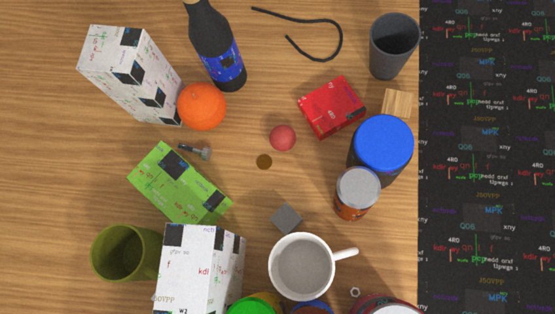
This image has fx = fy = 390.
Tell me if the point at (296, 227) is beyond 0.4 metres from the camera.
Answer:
Yes
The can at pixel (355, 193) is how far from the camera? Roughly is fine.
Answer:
0.46 metres
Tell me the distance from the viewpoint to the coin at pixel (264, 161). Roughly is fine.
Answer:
0.63 metres
